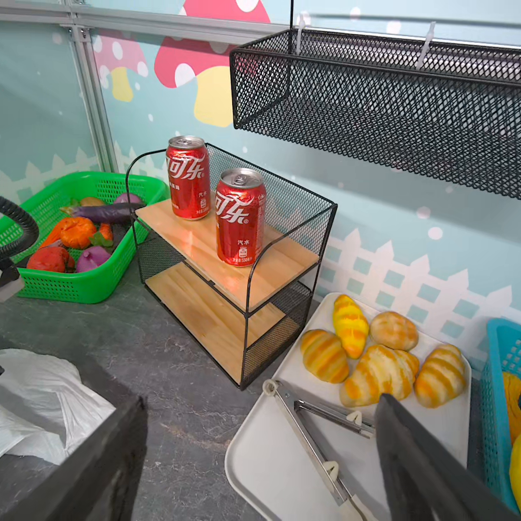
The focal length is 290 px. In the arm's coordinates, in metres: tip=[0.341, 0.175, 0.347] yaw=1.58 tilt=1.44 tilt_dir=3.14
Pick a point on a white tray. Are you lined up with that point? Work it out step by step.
White tray: pixel (266, 473)
Spot straight below the gripper: below the picture
Gap right in the picture ≈ 0.038 m
Gap up in the picture ≈ 0.103 m
Picture right, in the arm's axes = (cos(yaw), sin(yaw)) = (cos(1.58), sin(1.58)) = (-0.009, 1.000)
Picture up, in the arm's axes = (-sin(yaw), cos(yaw)) = (-1.000, -0.009)
Move = gap right × picture right + gap up × picture up = 0.038 × (-0.009, 1.000) + 0.103 × (-1.000, -0.009) = (-0.103, 0.037) m
New position = tip + move = (0.341, 0.175) + (-0.103, 0.037) = (0.238, 0.212) m
Distance to move = √((-0.103)² + 0.037²) = 0.109 m
Lined up (within 0.02 m)? 0.109 ≥ 0.02, so no
